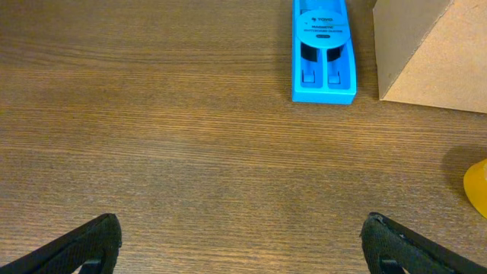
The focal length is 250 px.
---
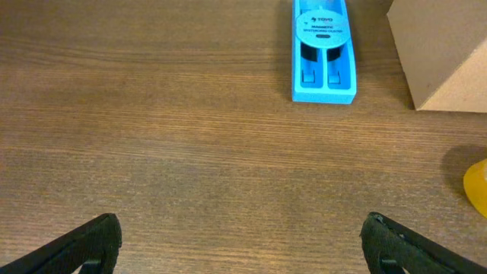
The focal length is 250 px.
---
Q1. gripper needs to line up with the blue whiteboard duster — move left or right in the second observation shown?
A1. Right

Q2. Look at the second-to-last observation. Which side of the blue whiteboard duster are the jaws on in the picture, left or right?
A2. Left

